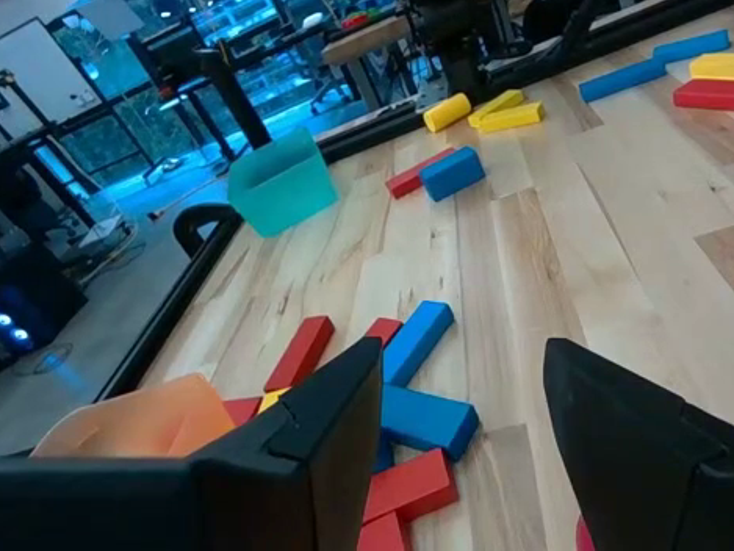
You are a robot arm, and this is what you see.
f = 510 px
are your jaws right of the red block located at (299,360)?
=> yes
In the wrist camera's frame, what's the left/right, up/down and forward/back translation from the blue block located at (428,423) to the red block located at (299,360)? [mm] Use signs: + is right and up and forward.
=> (-96, 18, 99)
